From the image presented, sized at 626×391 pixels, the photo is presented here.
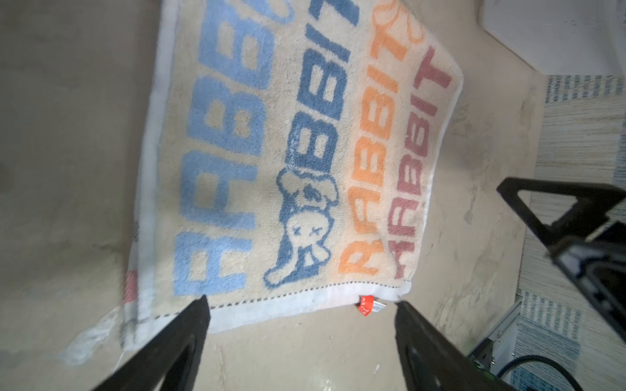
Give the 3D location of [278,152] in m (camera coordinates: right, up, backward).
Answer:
(-0.017, 0.024, -0.149)

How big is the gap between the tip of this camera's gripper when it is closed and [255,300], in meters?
0.07

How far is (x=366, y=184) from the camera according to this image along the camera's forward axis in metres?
0.20

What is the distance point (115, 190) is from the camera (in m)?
0.11

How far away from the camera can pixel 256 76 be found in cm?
13.6

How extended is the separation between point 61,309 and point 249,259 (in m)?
0.09

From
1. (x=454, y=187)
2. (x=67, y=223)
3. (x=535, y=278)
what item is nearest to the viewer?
(x=67, y=223)

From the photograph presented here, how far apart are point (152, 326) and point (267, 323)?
0.07 metres

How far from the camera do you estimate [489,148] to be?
1.119ft

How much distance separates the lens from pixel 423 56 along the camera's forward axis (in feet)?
0.73

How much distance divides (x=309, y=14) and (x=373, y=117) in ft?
0.29

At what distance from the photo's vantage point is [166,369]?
6.4 centimetres

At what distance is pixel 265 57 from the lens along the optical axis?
0.14 meters

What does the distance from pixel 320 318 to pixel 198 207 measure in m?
0.14

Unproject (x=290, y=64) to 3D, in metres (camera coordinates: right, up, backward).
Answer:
(-0.008, 0.079, -0.147)

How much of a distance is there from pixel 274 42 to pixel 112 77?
0.290 ft

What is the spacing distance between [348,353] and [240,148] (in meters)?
0.21

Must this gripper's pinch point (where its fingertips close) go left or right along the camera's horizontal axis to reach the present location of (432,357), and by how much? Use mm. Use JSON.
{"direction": "right", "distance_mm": 45}

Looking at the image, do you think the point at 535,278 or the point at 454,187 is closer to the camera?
the point at 454,187

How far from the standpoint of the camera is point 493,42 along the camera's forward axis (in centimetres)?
30.5

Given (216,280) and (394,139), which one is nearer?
(216,280)

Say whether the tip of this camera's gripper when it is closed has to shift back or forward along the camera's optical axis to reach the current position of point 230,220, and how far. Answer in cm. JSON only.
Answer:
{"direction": "forward", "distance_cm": 4.5}

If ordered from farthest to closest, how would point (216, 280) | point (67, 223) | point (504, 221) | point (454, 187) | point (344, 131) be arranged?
point (504, 221)
point (454, 187)
point (344, 131)
point (216, 280)
point (67, 223)

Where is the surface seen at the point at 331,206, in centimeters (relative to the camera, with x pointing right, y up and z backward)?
(2.3, -1.3, -18.0)

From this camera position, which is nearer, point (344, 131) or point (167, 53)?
point (167, 53)

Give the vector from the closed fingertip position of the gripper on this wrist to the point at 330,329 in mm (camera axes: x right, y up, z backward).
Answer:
(26, -68, -104)

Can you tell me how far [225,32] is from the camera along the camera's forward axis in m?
0.12
